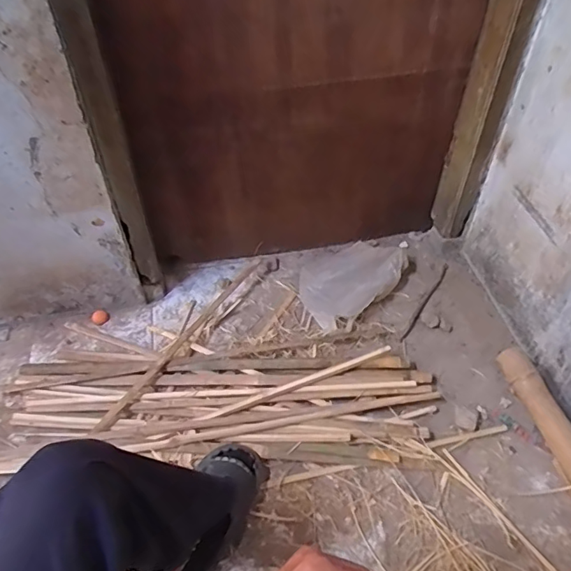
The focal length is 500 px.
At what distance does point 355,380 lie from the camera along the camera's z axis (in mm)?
1173

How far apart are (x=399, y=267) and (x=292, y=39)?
0.65 m

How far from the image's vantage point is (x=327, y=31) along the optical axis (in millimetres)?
1090

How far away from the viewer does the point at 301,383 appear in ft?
3.84

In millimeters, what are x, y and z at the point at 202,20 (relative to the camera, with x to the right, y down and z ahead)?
(-172, -553, 1049)

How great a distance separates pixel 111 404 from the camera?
3.836ft

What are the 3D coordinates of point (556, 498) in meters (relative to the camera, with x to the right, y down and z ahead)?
(0.545, 0.429, 1.012)

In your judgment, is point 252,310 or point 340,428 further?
point 252,310

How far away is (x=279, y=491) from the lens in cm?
103.6

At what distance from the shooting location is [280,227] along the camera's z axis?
1461 millimetres

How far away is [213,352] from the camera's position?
126.5 cm

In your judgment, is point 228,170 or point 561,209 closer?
point 561,209

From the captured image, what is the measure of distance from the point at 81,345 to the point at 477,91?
1176mm

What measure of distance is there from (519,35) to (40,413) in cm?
136.3

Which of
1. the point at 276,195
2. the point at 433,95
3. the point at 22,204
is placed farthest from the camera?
the point at 276,195

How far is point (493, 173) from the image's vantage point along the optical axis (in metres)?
1.30

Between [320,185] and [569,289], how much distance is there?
66.0 centimetres

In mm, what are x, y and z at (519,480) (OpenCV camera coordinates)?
(485, 405, 1043)

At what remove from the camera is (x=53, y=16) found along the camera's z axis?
2.870 ft

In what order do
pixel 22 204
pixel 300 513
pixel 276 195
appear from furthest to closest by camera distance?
pixel 276 195 > pixel 22 204 > pixel 300 513

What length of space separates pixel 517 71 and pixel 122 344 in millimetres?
1153

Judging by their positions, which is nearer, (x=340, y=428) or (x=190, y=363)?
(x=340, y=428)

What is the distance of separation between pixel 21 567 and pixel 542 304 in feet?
3.66
